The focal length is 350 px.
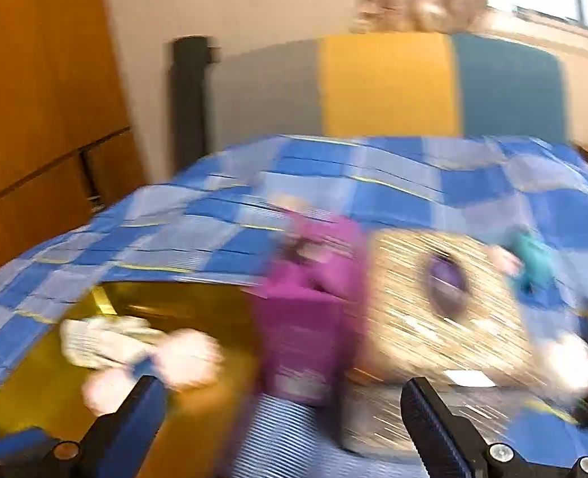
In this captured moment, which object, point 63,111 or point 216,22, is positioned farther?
point 216,22

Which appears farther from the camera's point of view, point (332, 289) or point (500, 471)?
point (332, 289)

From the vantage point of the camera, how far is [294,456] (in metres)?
0.226

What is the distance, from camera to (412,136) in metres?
0.859

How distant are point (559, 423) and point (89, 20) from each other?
5.623ft

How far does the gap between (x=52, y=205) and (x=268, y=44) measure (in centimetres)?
94.9

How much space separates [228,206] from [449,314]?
518 millimetres

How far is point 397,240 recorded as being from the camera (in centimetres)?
27.8

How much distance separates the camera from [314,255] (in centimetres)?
22.3

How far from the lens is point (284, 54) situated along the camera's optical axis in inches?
37.83

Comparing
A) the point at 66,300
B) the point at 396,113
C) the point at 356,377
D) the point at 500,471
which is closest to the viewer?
the point at 500,471

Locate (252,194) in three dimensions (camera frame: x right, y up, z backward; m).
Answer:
(-0.079, 0.086, -0.666)

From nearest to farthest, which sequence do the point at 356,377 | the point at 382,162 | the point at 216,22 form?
1. the point at 356,377
2. the point at 382,162
3. the point at 216,22

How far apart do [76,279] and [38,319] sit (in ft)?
0.350

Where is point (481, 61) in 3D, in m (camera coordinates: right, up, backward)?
(0.534, 0.526, -0.797)

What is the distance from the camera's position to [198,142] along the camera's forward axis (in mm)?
1180

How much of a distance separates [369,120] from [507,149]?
1.253 feet

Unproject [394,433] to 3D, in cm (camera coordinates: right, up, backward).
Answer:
(6.5, -12.0, -18.7)

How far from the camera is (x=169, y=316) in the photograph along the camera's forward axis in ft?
1.301

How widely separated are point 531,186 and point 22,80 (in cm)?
141.8

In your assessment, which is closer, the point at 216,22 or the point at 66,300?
the point at 66,300

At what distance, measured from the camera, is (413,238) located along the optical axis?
0.279 meters

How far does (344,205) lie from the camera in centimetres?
61.5
